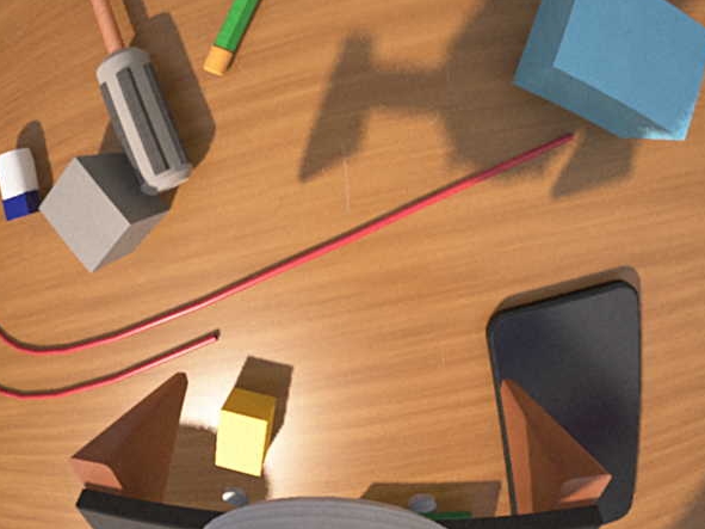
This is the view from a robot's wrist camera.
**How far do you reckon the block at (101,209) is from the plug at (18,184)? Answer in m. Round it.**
0.06 m

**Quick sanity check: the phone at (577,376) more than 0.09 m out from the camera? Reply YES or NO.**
YES

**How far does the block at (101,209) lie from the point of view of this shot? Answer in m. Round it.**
0.15 m

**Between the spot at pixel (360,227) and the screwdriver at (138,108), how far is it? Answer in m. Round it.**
0.10 m

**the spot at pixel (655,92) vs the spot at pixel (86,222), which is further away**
the spot at pixel (86,222)

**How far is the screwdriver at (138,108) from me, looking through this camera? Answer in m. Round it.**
0.15 m

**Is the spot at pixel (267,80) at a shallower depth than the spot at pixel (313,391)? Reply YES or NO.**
YES

